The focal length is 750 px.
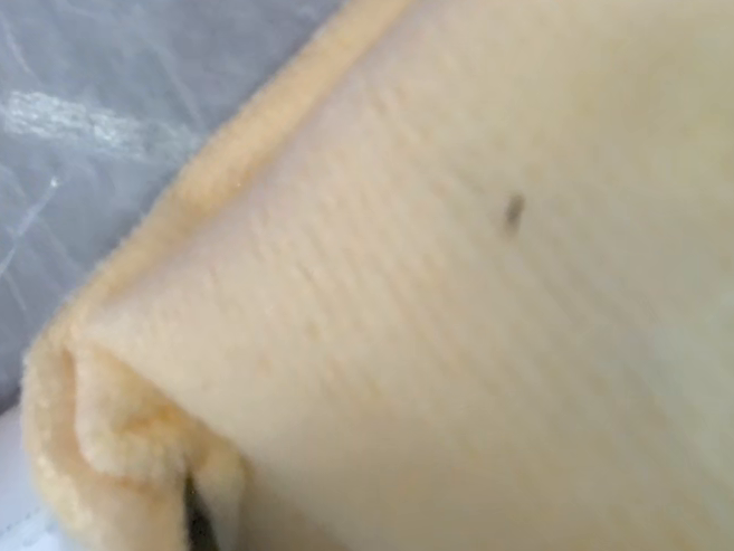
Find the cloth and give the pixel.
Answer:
[677, 219]

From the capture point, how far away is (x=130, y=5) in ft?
0.305

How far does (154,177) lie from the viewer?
0.331 feet

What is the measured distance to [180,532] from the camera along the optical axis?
0.086 meters

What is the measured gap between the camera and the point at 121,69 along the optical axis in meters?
0.096

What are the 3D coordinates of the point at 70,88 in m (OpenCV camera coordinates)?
(-0.041, -0.024, 0.098)

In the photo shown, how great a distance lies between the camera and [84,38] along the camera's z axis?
9.5 centimetres

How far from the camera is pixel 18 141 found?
10.2 cm

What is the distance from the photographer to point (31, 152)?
103 mm

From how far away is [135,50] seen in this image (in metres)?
0.095
